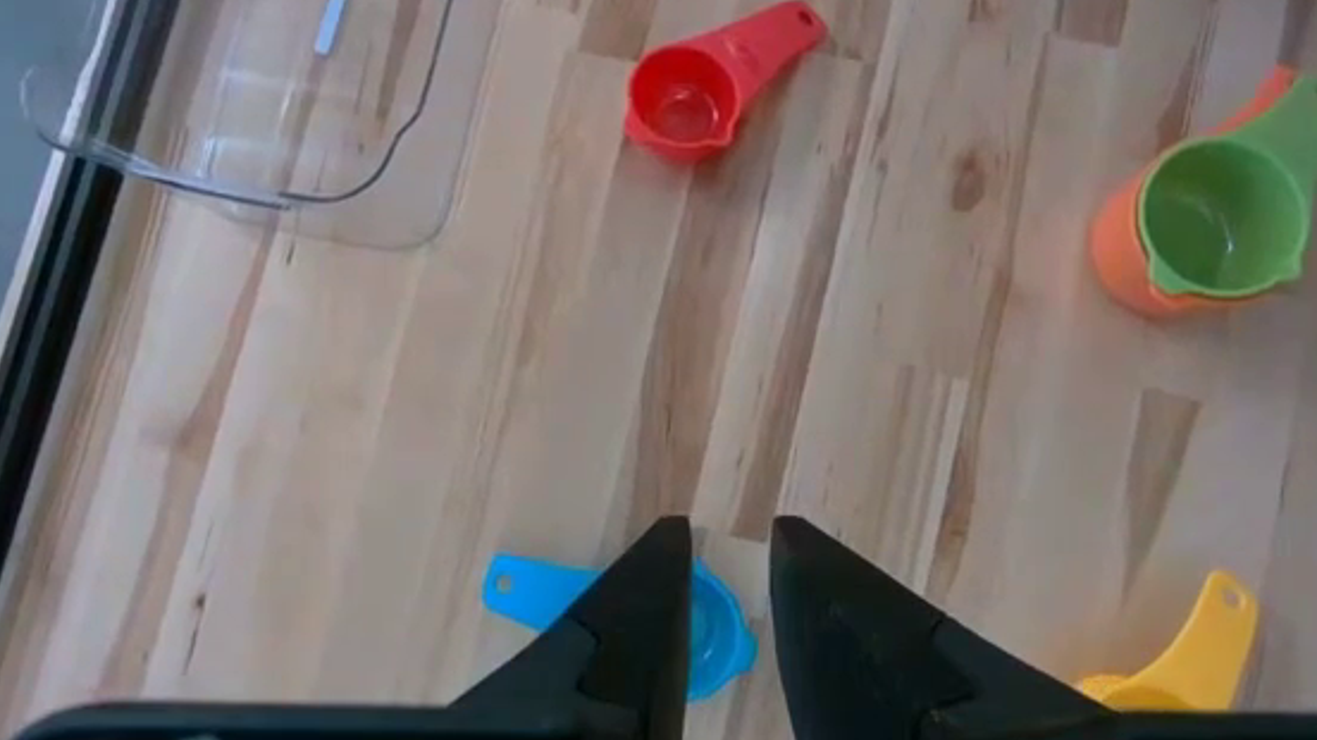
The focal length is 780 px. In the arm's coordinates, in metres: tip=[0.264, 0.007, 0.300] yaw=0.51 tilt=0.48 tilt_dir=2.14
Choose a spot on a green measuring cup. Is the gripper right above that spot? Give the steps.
Green measuring cup: at (1227, 194)
Going straight down, the gripper lands at: (709, 532)
Error right in the picture: about 0.272 m
Error up in the picture: about 0.172 m
Picture right, in the arm's axes = (cos(yaw), sin(yaw)) = (cos(0.51), sin(0.51)) = (0.873, 0.488)
Picture up, in the arm's axes = (-sin(yaw), cos(yaw)) = (-0.488, 0.873)
Move = error right * picture right + error up * picture up = 0.272 * (0.873, 0.488) + 0.172 * (-0.488, 0.873) = (0.154, 0.283) m
Goal = tip + move = (0.264, 0.007) + (0.154, 0.283) = (0.418, 0.290) m
Distance to move = sqrt(0.154^2 + 0.283^2) = 0.322 m
Lined up (within 0.02 m)? 0.322 >= 0.02, so no
